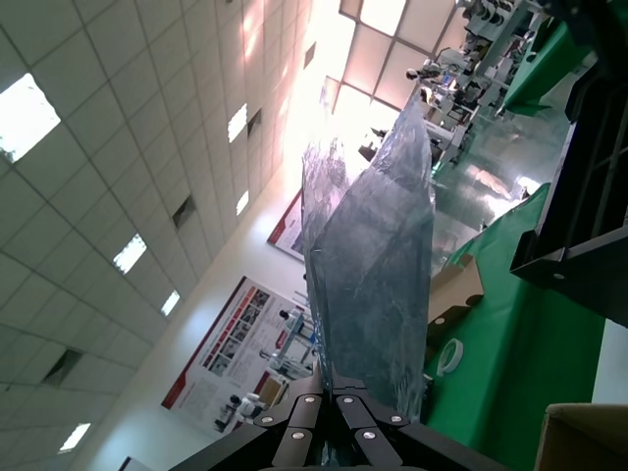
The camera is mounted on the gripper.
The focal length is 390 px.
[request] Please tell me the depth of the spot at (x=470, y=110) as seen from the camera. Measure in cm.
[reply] Approximately 683.0 cm.
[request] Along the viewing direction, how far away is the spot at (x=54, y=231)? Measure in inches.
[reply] Approximately 154.2 in.
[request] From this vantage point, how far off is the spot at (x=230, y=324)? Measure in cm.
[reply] Approximately 805.6 cm.
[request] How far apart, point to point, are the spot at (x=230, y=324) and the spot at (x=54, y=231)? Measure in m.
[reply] Approximately 4.659 m.
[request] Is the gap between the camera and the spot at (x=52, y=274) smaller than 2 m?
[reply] No.
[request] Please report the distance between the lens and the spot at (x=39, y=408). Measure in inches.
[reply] Approximately 206.8 in.
